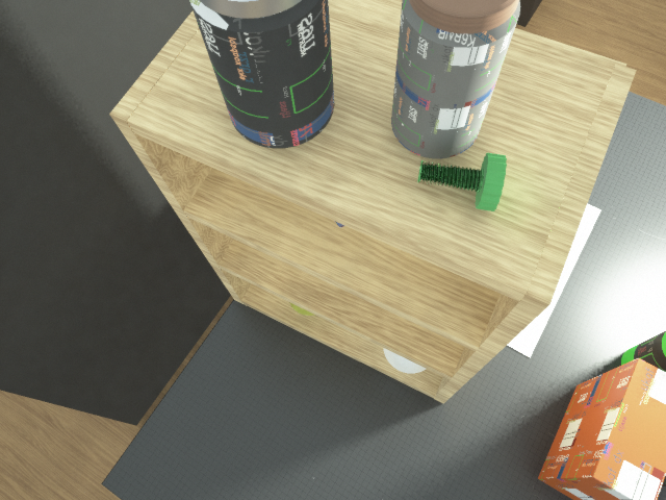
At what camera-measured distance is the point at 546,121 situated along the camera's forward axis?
403 millimetres

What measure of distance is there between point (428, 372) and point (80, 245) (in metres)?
0.631

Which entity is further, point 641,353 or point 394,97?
point 641,353

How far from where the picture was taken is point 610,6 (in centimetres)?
206.5

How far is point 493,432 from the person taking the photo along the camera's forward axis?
75.7 centimetres

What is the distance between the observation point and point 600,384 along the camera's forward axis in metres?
0.680

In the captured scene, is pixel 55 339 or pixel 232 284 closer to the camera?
pixel 232 284

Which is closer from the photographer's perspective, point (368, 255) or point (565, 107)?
point (565, 107)

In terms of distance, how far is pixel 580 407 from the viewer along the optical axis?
2.337 feet

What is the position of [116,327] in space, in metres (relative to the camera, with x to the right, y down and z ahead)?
(-0.474, 0.169, 1.168)

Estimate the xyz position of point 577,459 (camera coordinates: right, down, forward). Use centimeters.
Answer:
(28.6, 24.6, 62.7)

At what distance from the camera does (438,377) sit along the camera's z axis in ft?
2.537

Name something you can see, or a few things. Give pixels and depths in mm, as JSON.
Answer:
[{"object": "bolt", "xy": [471, 179], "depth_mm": 360}]

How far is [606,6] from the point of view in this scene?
6.777 feet

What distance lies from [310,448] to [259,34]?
612mm

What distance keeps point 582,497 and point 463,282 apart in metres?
0.374

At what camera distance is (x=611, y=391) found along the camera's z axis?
63.4cm

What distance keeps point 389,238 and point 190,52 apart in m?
0.233
